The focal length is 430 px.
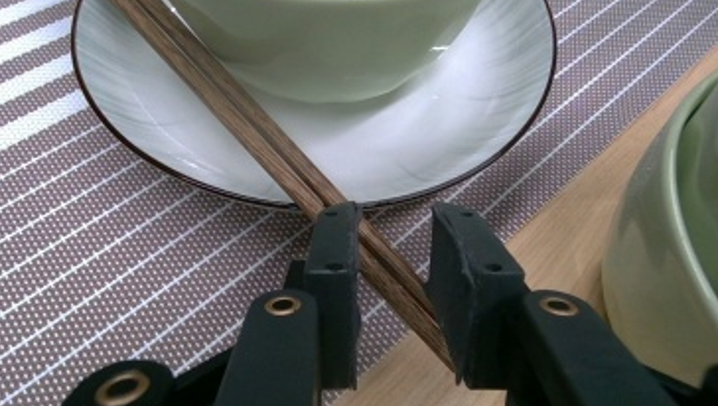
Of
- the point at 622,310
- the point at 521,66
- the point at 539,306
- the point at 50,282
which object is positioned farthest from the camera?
the point at 521,66

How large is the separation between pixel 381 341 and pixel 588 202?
0.324 feet

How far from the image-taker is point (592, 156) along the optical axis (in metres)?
0.178

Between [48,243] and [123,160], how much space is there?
0.128 feet

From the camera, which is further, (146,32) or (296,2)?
(146,32)

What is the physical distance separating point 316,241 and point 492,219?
0.095 m

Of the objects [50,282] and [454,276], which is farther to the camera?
[50,282]

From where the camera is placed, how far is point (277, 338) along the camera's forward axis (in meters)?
0.063

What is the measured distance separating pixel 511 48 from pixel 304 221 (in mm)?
109

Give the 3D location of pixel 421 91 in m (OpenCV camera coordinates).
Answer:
(0.025, -0.046, 0.178)

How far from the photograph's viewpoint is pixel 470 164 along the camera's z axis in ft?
0.455

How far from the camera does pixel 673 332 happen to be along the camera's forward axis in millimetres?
93

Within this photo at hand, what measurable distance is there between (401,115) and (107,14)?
0.120 meters

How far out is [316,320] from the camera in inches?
2.65

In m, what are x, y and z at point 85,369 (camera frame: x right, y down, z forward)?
(-0.083, 0.050, 0.126)

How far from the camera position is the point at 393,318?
0.140 metres

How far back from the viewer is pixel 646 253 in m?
0.100

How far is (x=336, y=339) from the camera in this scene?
7.6 cm

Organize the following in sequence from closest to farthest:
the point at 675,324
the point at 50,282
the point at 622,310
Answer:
the point at 675,324 → the point at 622,310 → the point at 50,282

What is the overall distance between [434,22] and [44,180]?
0.149m

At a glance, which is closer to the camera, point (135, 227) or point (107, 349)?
point (107, 349)

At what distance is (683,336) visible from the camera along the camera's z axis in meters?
0.090

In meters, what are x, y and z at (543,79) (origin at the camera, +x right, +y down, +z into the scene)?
(0.066, -0.044, 0.154)
